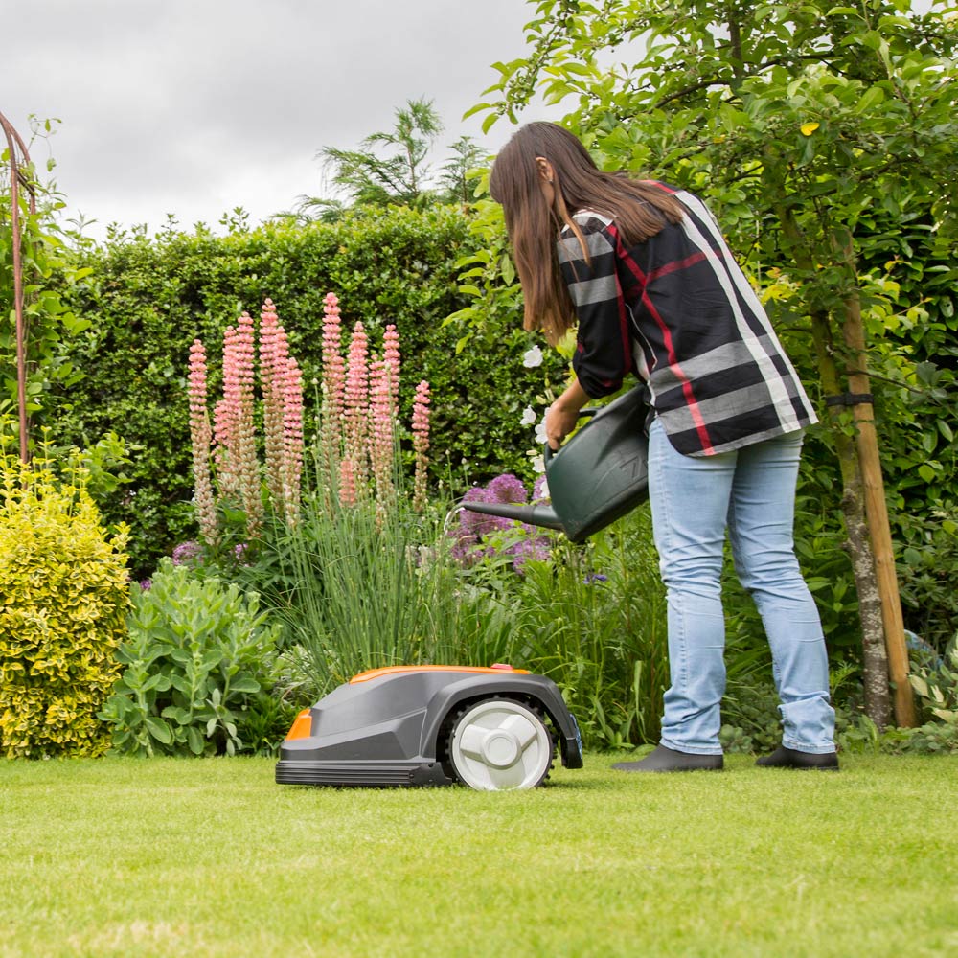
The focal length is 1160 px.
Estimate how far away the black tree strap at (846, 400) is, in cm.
365.4
